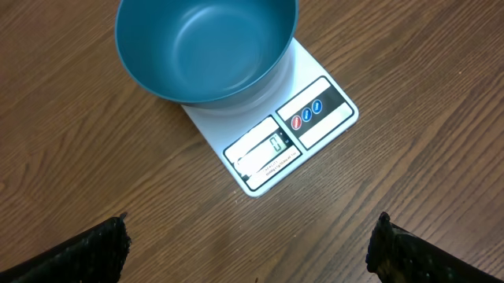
### Is the blue bowl located at (201, 46) rightward of where the gripper currently is?
Nope

### right of the claw: the white scale located at (264, 134)?
Yep

### In the eye-in-hand camera, how far vertically is the blue bowl located at (201, 46) from the gripper's approach line?
Up 0.042 metres

### How far must the jaws travel forward to reach the level of the white scale located at (264, 134)?
About 0.183 metres

